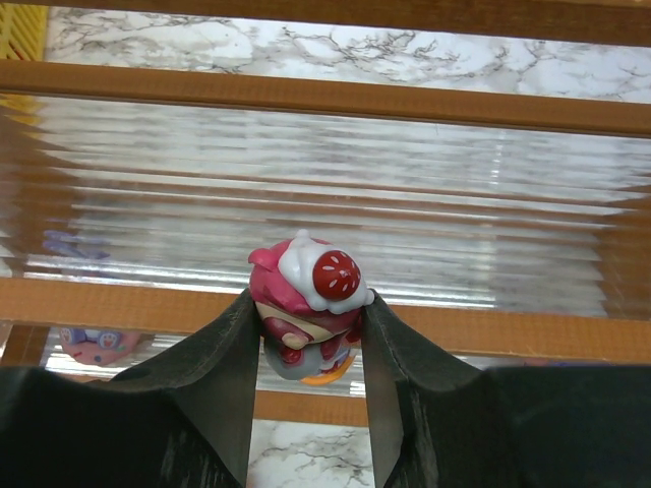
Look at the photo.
> Depth estimate for the point at <97, 351>, please.
(A) 7.5 centimeters (B) 28.4 centimeters (C) 14.6 centimeters
B
> Which is more close to camera, the point at <509, 257> or the point at <635, 108>?
(A) the point at <509, 257> (B) the point at <635, 108>
B
> Find the distance between the point at <220, 444> and the camera.
(A) 8.3 centimeters (B) 21.6 centimeters (C) 5.1 centimeters (D) 13.4 centimeters
A
> The point at <340, 36> — depth?
(A) 10.4 centimeters (B) 27.4 centimeters (C) 16.9 centimeters (D) 44.6 centimeters
D
